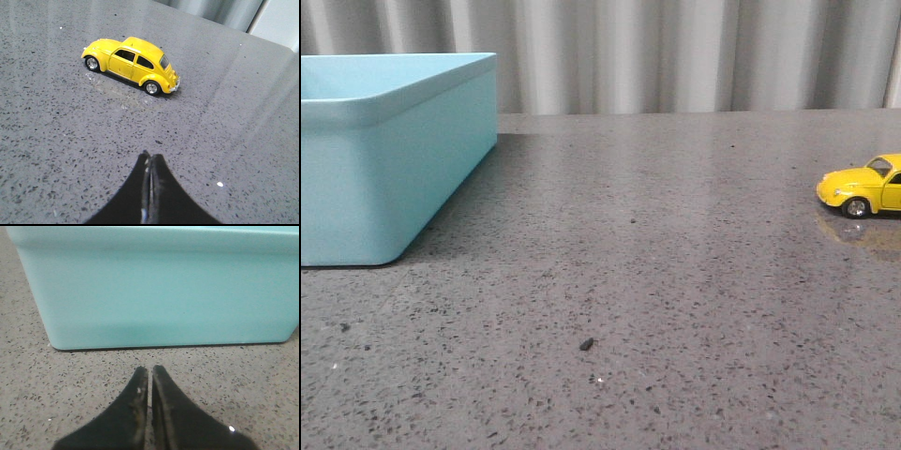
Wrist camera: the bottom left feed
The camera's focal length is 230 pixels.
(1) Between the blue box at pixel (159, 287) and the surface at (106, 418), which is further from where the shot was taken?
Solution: the blue box at pixel (159, 287)
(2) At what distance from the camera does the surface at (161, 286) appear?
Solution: 16.2 cm
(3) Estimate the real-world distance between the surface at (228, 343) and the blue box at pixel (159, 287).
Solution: 9.5 cm
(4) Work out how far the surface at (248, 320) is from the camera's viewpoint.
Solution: 19.8 cm
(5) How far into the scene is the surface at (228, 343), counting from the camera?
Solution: 21.4 cm
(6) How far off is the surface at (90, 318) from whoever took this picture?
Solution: 17.0 cm
